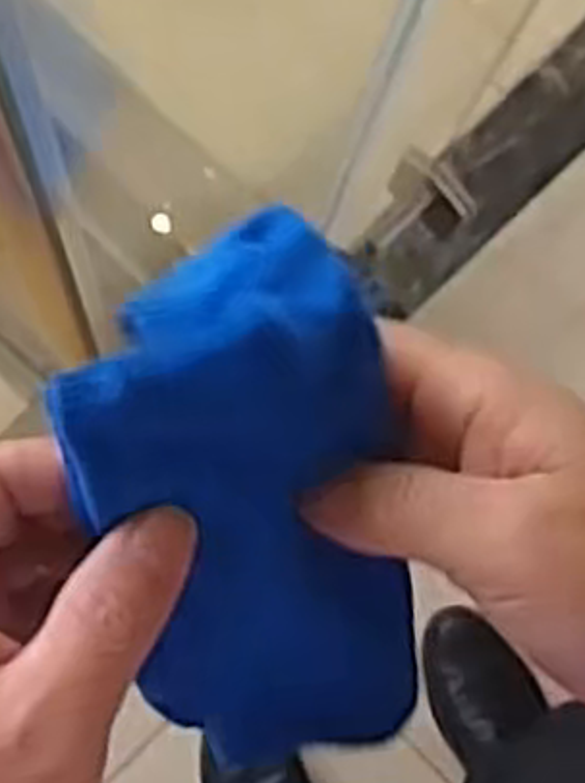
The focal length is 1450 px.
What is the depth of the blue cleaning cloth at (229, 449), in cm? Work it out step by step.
Endpoints: (239, 220), (374, 744)
Real span ≈ 15.4 cm
Apparent span = √((374 − 239)² + (744 − 220)²) = 541 px
Depth = focal length × real span / apparent span = 1450 × 15.4 / 541 = 41.3 cm
